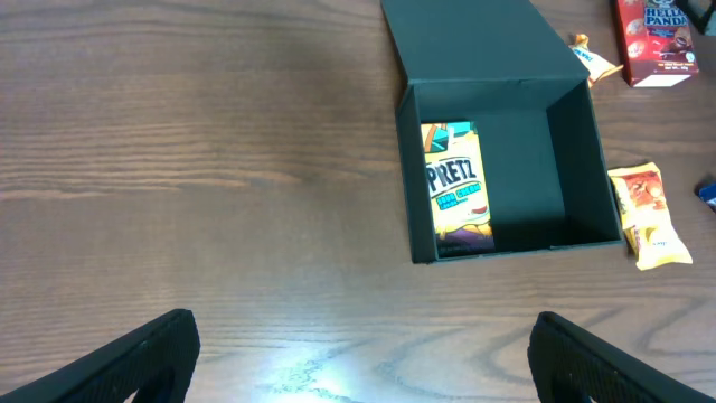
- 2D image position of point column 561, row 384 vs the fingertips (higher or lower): Lower
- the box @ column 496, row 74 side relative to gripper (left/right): Right
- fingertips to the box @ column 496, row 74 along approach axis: 331 mm
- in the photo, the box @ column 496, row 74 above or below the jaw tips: Above
